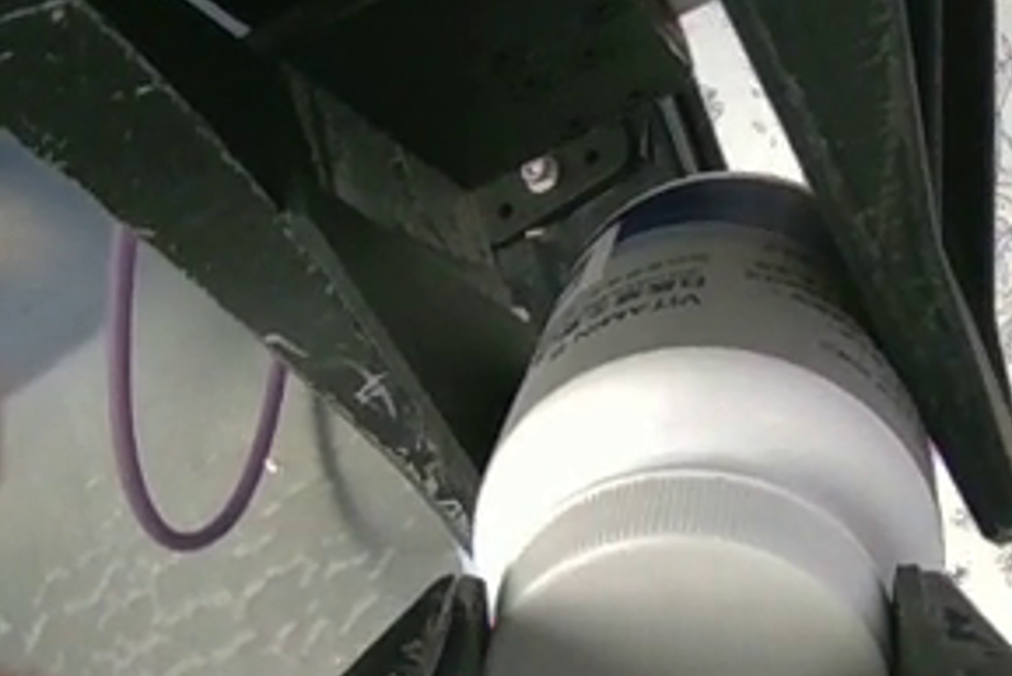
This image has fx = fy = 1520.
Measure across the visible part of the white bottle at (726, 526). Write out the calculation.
Physical size ≈ 4.2 cm
Edge pixels: (492, 462), (890, 572)
Size in pixels = sqrt((890 - 492)^2 + (572 - 462)^2) = 413 px
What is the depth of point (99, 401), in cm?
66.6
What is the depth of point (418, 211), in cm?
20.1
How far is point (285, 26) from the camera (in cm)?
18.5
